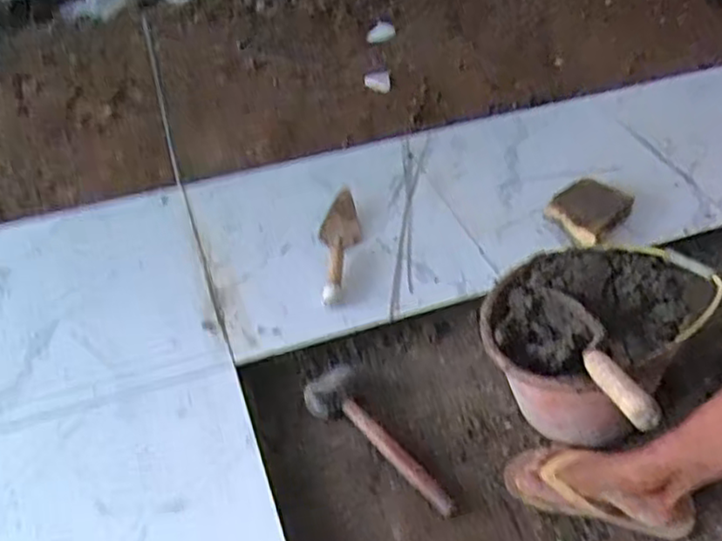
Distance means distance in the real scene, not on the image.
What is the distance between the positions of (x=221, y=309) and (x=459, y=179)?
578mm

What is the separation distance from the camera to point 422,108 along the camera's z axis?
200.3 cm

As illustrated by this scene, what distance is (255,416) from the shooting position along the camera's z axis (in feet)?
3.539

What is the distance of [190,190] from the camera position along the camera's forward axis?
1.406m

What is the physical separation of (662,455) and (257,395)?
579 millimetres

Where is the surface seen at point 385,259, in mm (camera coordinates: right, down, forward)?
(46, -21, 1295)

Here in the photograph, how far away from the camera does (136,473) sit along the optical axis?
0.985 m

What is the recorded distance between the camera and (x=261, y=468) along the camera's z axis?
99.2cm

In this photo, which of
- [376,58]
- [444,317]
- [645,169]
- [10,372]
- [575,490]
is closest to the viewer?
[575,490]

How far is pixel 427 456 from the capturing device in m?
1.072

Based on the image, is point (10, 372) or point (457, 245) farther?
point (457, 245)

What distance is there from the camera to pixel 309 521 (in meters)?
0.979

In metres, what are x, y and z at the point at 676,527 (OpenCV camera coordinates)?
(0.418, 0.341, 0.955)

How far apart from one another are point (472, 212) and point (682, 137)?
55.5cm

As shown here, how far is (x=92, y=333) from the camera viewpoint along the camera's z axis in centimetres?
113.3

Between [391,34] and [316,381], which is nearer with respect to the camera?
[316,381]

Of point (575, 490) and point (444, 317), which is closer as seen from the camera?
point (575, 490)

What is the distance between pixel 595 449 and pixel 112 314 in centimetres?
78.9

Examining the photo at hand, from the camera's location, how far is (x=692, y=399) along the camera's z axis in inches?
44.62

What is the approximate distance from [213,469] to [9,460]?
29.6 centimetres

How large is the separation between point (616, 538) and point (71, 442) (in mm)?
779

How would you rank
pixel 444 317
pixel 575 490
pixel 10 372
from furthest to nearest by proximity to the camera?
pixel 444 317 → pixel 10 372 → pixel 575 490

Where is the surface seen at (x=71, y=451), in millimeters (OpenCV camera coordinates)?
(-420, 263, 1010)
